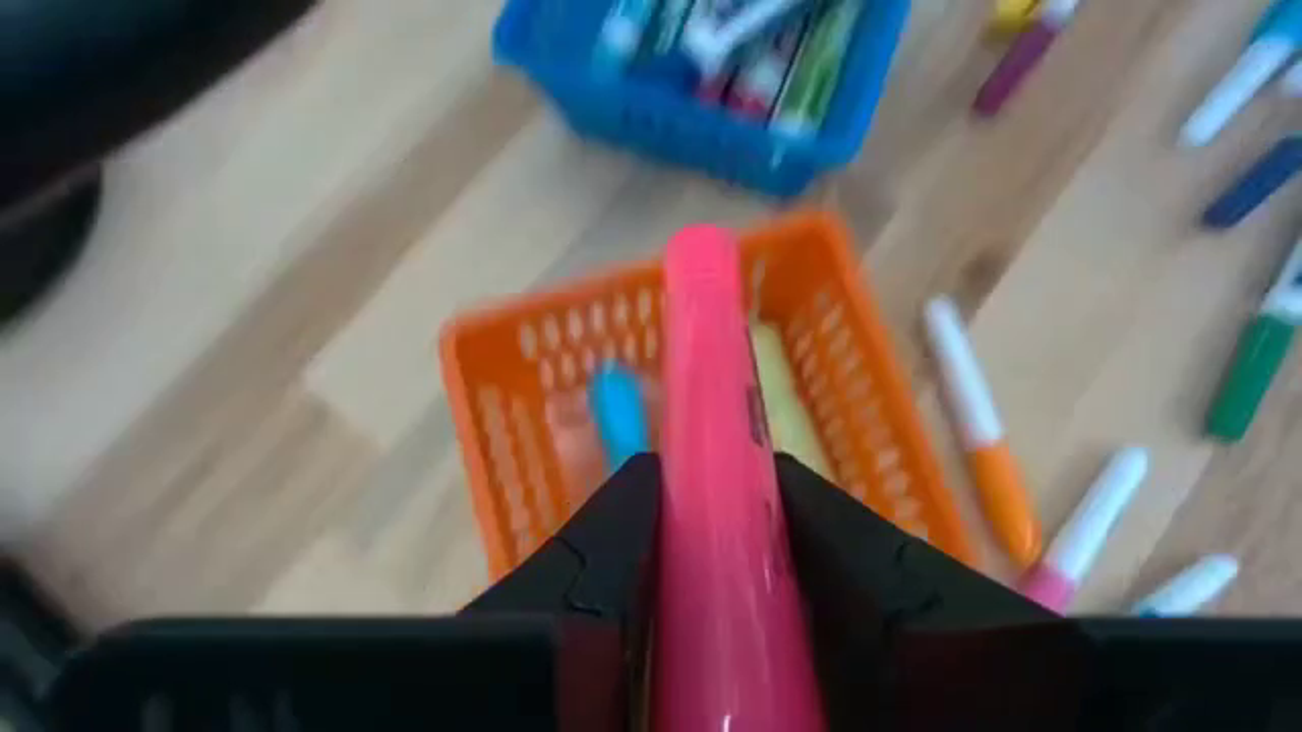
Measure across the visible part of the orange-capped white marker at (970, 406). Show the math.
Physical size ≈ 9.0 cm
Edges: (931, 299), (1028, 565)
Size in pixels = √((1028 − 931)² + (565 − 299)²) = 283 px
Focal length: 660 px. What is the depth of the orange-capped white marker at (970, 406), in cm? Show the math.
Depth = focal length × physical size / size in pixels = 660 × 9.0 / 283 = 21.0 cm
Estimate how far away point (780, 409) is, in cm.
19.8
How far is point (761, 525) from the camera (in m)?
0.08
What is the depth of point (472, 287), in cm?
23.9
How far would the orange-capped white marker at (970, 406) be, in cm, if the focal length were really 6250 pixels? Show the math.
Depth = focal length × physical size / size in pixels = 6250 × 9.0 / 283 = 198.8 cm
